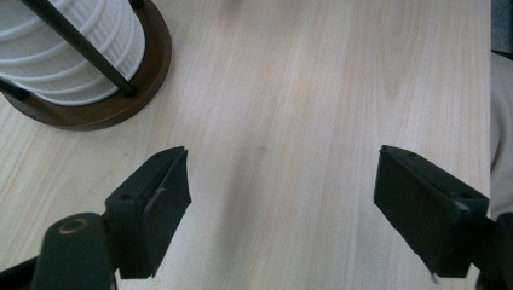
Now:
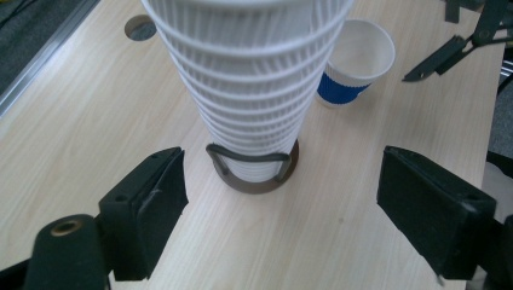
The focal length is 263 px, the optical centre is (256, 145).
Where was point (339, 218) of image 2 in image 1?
[257, 148]
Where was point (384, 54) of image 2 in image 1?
out of view
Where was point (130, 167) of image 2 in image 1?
out of view
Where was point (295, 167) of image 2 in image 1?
[170, 71]
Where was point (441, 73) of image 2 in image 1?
moved
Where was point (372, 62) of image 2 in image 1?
out of view
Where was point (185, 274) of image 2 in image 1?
out of view
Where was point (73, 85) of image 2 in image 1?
out of view
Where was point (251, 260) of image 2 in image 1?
hidden
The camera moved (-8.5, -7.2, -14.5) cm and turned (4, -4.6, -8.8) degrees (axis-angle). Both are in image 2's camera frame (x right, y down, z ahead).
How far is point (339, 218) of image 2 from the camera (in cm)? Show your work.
In image 1: (257, 148)
Lens distortion: small
Corrected for the turn = (257, 148) rotated by (-4, 4.6, 8.8) degrees = (276, 168)
Shift in x = 276 − 339 = -63 px
Pixels from centre = 276 − 256 = 20 px
Depth = (focal length × move right − pixels from centre × move ahead) / shift = (263 × (-8.5) − 20 × (-14.5)) / (-63) = (-2235.5 − (-290)) / (-63) = -1945.5 / (-63) = 30.9 cm
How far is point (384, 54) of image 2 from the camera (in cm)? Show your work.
In image 1: out of view, so can't triangulate
Estimated depth ≈ 28.5 cm
